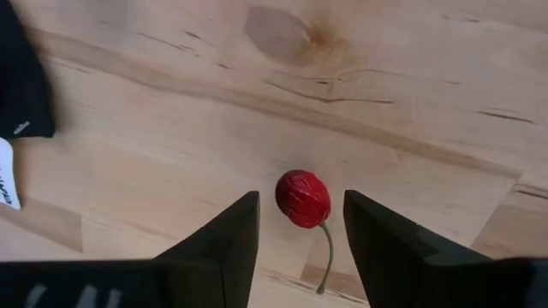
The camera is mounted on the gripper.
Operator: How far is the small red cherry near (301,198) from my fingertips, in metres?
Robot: 0.002m.
